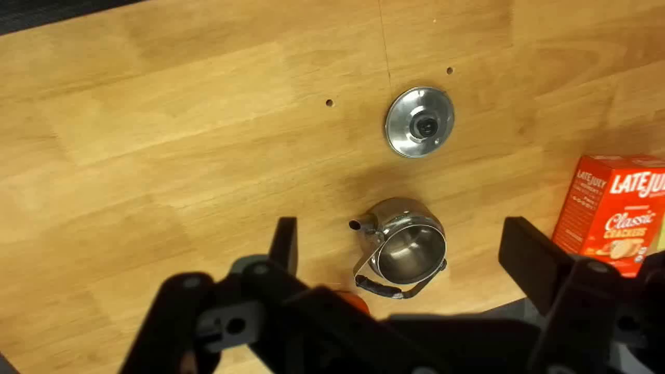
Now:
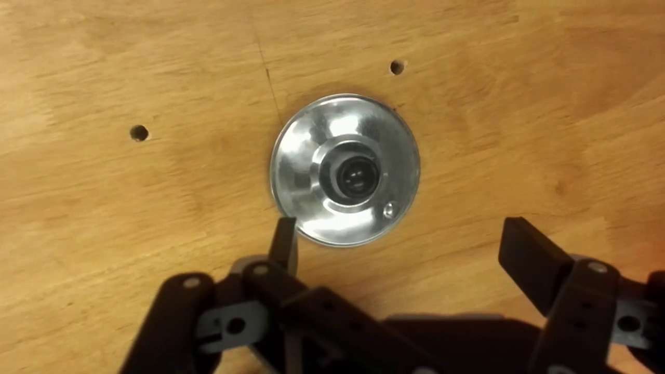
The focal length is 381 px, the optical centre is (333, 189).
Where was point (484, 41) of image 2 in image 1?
[494, 57]
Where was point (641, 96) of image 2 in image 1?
[571, 84]
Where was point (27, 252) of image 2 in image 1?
[279, 155]
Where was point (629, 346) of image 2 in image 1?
on the gripper
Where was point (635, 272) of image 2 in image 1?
[552, 174]
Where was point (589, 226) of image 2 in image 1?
[533, 150]
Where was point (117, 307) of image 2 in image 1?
[312, 181]
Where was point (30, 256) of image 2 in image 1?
[280, 157]
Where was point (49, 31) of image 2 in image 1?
[297, 57]
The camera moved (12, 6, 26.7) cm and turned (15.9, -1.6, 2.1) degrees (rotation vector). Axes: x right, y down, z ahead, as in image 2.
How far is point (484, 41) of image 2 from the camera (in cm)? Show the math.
In image 1: (494, 57)
Lens distortion: small
Corrected for the turn = (494, 57) rotated by (-15.9, 1.6, -2.1) degrees = (494, 161)
Disparity in y = 161 - 41 = 120 px
Pixels from centre = 161 - 189 = -28 px
Depth = (focal length * move down - pixels from centre * move ahead) / disparity = (381 * 6 - (-28) * 26.7) / 120 = (2286 - (-747.6)) / 120 = 3033.6 / 120 = 25.3 cm
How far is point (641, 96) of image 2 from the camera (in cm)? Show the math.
In image 1: (571, 84)
Lens distortion: small
Corrected for the turn = (571, 84) rotated by (-15.9, 1.6, -2.1) degrees = (574, 183)
Disparity in y = 183 - 96 = 87 px
Pixels from centre = 183 - 189 = -6 px
Depth = (focal length * move down - pixels from centre * move ahead) / disparity = (381 * 6 - (-6) * 26.7) / 87 = (2286 - (-160.2)) / 87 = 2446.2 / 87 = 28.1 cm
